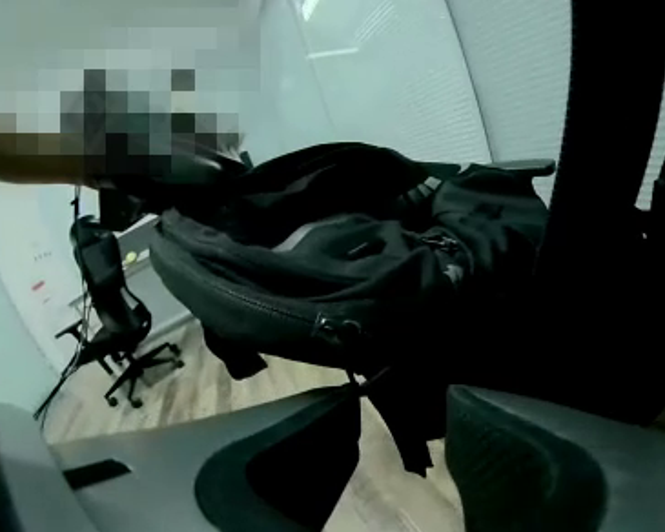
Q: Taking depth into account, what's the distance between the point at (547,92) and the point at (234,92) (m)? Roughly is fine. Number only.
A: 3.01
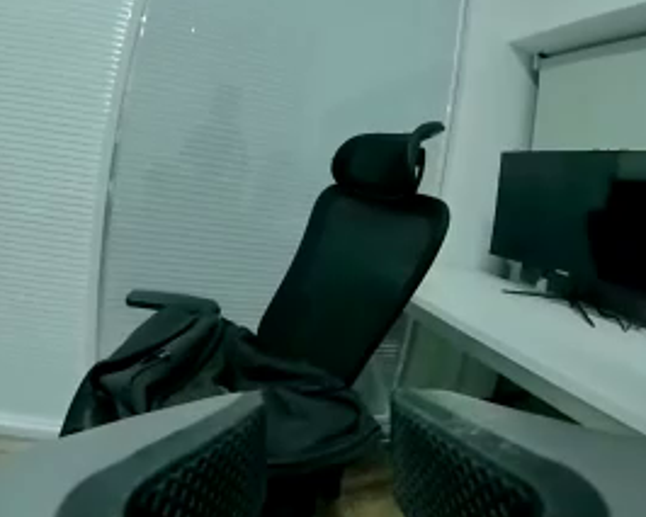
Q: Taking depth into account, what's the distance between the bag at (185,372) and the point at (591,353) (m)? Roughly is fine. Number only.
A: 0.76
